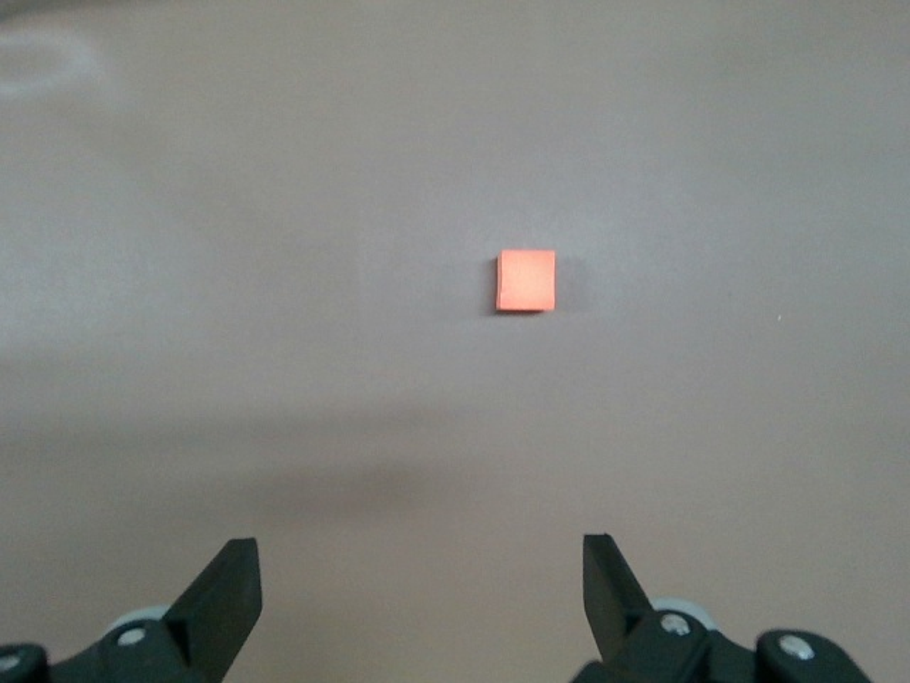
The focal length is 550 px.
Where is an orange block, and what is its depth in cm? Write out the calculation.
Position in the image: (526, 288)
Endpoints: (526, 251), (526, 310)
Size in the image = 310 − 251 = 59 px
Actual size ≈ 6.6 cm
Depth = focal length × actual size / size in the image = 550 × 6.6 / 59 = 61.5 cm
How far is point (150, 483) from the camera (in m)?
0.674
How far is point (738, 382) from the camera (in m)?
0.660
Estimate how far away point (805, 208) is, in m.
0.648
